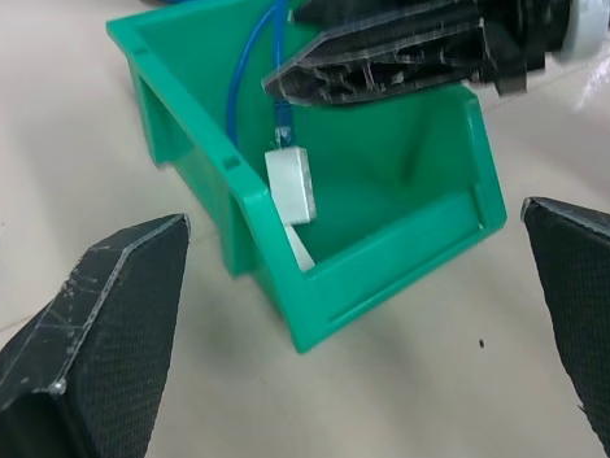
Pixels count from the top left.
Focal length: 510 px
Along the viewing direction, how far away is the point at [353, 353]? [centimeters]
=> 21.5 centimeters.
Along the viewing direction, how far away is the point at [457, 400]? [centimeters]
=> 20.3 centimeters.
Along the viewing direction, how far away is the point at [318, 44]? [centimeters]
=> 16.5 centimeters.
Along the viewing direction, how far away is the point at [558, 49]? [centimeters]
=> 15.8 centimeters.
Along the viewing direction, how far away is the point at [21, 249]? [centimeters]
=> 24.5 centimeters.
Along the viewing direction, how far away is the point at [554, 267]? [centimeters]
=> 8.8 centimeters.
